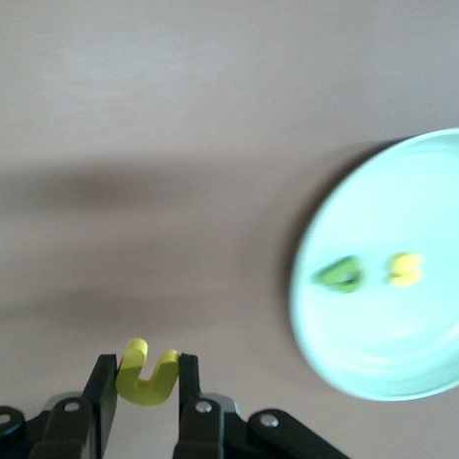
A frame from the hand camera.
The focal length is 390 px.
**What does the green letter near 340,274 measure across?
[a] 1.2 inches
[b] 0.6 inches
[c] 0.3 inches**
[a] 1.2 inches

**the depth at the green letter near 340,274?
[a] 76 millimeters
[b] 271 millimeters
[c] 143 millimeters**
[b] 271 millimeters

